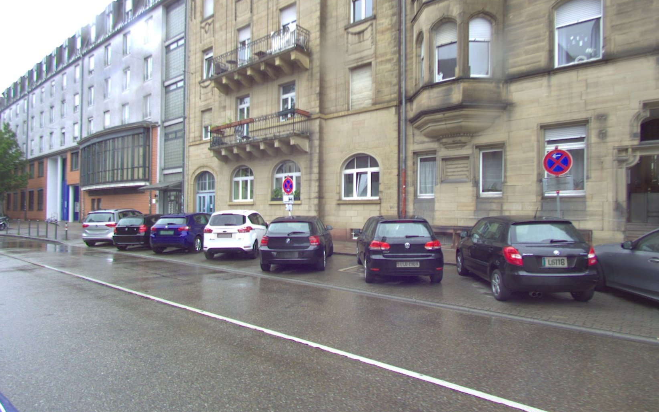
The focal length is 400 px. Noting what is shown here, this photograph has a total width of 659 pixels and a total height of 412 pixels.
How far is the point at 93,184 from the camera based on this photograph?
3223 centimetres

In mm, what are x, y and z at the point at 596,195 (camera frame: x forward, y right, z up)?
(11477, 7464, 270)

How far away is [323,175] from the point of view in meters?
17.7

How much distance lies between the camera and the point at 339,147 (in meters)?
17.2

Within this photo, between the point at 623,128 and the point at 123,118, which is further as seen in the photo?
the point at 123,118

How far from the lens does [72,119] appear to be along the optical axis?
38328 mm

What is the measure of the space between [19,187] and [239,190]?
35.3 m

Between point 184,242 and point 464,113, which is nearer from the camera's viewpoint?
point 464,113

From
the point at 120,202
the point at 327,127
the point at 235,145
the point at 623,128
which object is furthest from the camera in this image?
the point at 120,202

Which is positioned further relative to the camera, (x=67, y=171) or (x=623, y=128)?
(x=67, y=171)

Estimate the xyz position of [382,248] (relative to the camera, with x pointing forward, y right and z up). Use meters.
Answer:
(8.58, 1.13, -0.87)

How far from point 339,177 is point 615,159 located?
953 centimetres

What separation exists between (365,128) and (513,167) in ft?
19.5

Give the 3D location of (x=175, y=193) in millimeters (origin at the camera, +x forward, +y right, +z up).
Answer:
(28203, -11089, 834)

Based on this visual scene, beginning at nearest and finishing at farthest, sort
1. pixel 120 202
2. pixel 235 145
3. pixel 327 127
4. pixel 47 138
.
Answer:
pixel 327 127
pixel 235 145
pixel 120 202
pixel 47 138

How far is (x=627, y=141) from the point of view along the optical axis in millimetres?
11073

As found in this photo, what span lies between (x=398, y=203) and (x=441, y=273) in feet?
23.0

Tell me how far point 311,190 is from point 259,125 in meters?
4.85

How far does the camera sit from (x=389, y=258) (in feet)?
27.9

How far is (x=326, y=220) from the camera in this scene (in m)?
17.6

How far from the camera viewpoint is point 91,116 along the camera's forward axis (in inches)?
1393

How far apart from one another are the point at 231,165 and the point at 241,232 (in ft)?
31.5

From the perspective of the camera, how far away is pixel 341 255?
1364cm
